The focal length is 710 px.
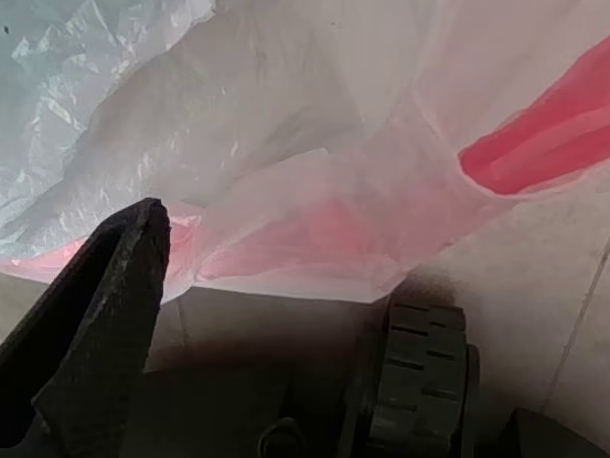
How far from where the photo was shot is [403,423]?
431 mm

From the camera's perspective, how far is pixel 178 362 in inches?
23.84

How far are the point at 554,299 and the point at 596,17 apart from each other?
8.87 inches

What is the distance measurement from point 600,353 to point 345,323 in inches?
7.91

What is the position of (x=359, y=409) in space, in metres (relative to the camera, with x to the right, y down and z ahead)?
(0.035, 0.115, 0.447)

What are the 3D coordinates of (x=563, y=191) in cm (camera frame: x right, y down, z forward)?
(17.0, -2.5, 45.2)

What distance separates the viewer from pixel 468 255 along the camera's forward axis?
1.638 ft

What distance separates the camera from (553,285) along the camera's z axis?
50.0 centimetres

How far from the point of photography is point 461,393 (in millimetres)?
445

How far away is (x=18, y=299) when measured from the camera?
0.61 metres

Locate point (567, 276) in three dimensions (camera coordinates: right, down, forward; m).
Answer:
(0.189, 0.034, 0.493)

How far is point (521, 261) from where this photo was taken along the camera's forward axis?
49.3 centimetres

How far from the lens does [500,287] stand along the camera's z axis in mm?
510

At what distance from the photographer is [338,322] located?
0.54 meters
